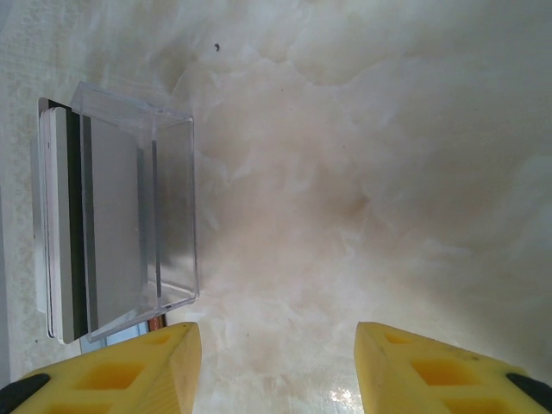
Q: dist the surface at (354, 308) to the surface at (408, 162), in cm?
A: Straight line: 5.5cm.
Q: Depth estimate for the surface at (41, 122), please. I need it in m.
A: About 0.125m.
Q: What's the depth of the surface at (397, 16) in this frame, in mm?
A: 109mm or so.
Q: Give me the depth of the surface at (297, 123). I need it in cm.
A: Around 13.9cm.
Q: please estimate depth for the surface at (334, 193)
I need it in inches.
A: That's 5.0in.
